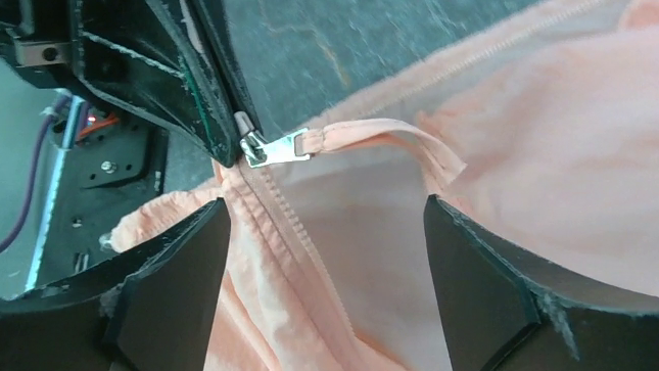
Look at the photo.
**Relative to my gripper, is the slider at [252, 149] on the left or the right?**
left

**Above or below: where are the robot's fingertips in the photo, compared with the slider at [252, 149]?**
below

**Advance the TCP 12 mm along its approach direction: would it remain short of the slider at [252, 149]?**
yes

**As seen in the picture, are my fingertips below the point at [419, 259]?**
no

